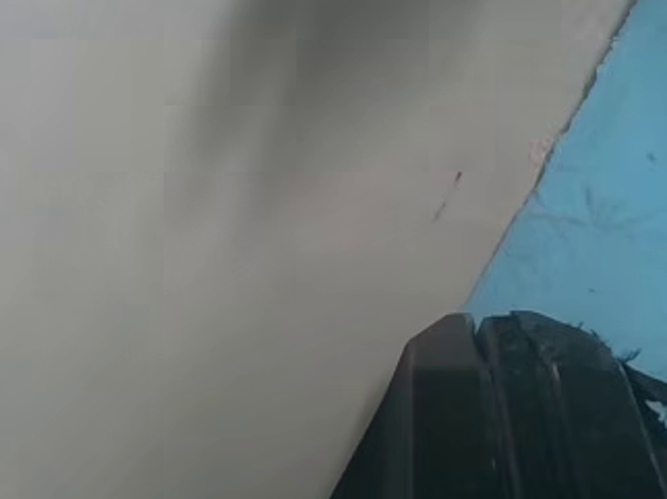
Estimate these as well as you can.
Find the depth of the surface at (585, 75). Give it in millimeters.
Roughly 123 mm.
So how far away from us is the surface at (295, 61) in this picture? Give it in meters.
Looks like 0.130 m.
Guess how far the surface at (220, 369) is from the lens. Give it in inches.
About 4.2 in from the camera.
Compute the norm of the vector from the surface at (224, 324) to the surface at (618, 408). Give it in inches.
Around 2.3 in, point to point.
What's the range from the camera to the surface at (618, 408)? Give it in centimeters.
About 6.5 cm from the camera.
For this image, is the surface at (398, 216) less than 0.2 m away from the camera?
yep
